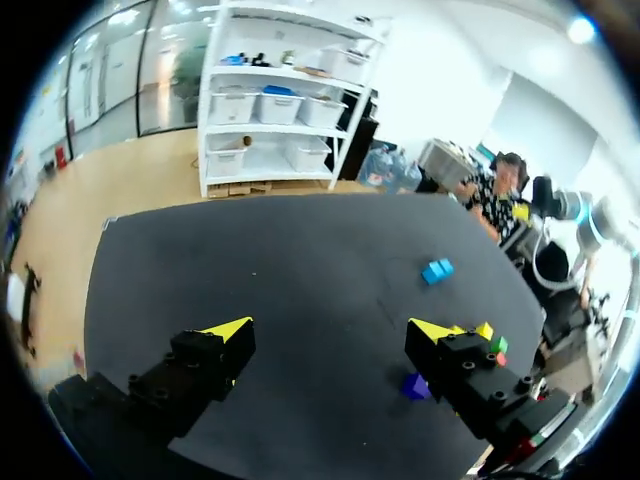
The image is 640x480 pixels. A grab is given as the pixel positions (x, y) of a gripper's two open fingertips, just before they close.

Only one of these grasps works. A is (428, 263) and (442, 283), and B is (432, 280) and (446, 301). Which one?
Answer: A

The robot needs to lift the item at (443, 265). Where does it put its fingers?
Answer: [[424, 262], [448, 285]]

